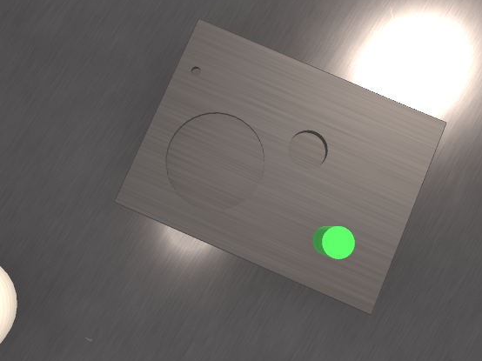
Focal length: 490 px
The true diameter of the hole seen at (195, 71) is 0.2 in.
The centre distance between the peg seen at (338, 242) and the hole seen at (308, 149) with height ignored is 1.8 in.
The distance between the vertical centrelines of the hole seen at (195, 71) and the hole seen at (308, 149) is 2.8 in.
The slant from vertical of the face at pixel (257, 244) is 90 degrees.
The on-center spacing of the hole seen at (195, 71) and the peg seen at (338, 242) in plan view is 4.3 in.
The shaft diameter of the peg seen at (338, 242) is 0.6 in.
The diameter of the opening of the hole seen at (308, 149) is 0.8 in.
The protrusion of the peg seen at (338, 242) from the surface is 1.1 in.
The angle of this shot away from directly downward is 5 degrees.
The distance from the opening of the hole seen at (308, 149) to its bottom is 0.3 in.
